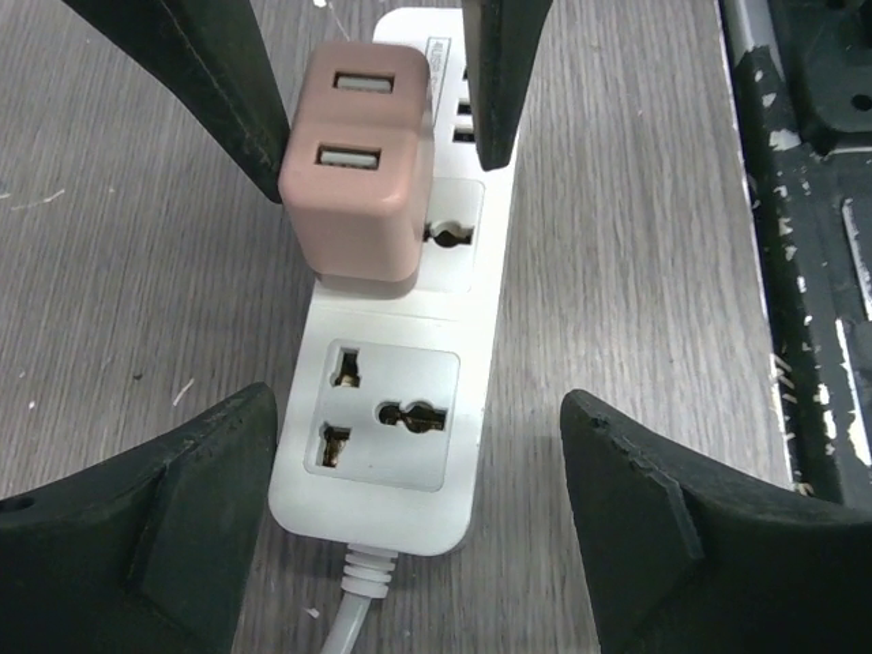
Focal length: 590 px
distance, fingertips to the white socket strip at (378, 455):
18 millimetres
